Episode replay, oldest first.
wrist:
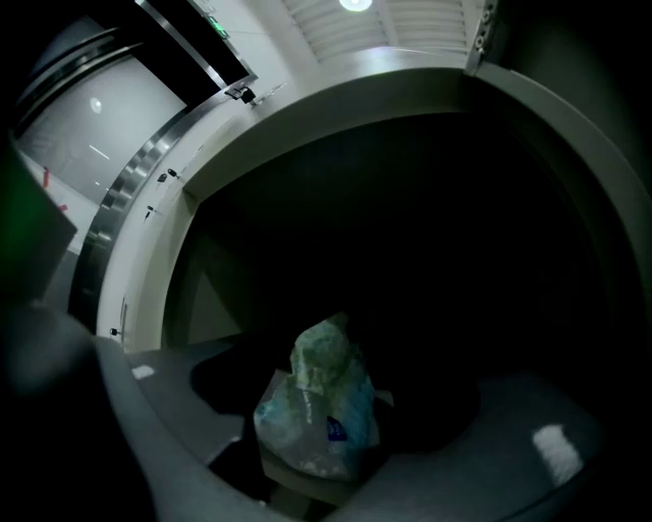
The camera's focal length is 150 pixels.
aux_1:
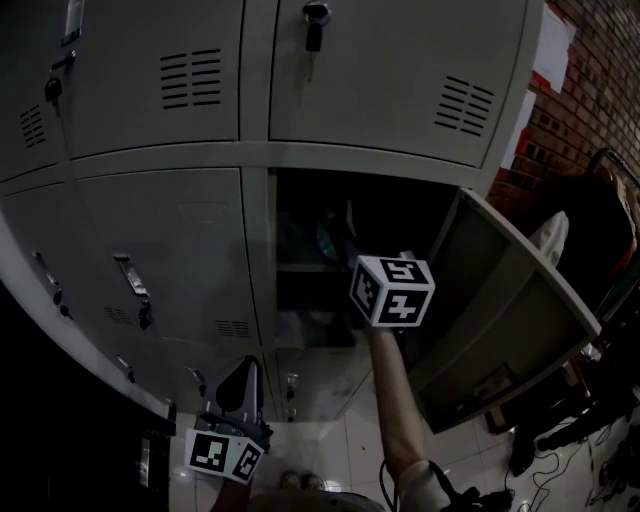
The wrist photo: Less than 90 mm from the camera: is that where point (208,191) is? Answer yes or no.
no
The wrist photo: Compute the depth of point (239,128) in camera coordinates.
77 mm
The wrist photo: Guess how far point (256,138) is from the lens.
79 mm
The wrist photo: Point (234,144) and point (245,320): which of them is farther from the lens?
point (245,320)
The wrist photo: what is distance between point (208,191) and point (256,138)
75 mm
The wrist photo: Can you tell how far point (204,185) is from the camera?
109 mm
